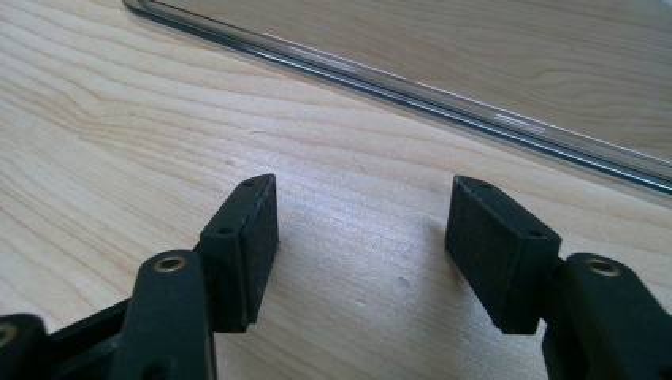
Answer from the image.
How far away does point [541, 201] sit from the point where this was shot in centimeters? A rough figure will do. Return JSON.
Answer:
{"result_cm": 11}
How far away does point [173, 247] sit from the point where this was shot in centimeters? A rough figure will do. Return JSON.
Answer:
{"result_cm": 11}
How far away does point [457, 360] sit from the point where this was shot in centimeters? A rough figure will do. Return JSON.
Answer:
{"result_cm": 9}
